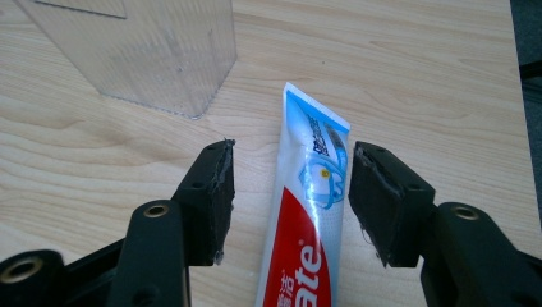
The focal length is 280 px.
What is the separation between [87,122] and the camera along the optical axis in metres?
0.218

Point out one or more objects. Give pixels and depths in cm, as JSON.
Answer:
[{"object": "tube", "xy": [307, 211], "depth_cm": 13.5}]

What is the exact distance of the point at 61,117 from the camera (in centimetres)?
22.2

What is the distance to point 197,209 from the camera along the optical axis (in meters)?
0.074

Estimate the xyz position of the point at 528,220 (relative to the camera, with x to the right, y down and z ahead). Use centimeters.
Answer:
(15.7, 4.0, 16.7)

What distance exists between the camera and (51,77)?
0.805 ft

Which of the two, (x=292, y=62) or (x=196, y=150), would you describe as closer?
(x=196, y=150)

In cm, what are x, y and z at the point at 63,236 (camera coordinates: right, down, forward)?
(-13.0, 5.1, 17.3)

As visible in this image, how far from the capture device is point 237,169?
0.626 feet

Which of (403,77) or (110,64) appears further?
(403,77)

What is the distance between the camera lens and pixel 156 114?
218 millimetres

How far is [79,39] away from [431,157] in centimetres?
24.3

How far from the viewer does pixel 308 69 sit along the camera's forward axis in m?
0.237

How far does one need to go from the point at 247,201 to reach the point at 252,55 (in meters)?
0.138

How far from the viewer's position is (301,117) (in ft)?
0.555

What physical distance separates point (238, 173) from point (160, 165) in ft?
0.184

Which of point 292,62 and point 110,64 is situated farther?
point 292,62

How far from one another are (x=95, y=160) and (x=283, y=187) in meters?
0.143
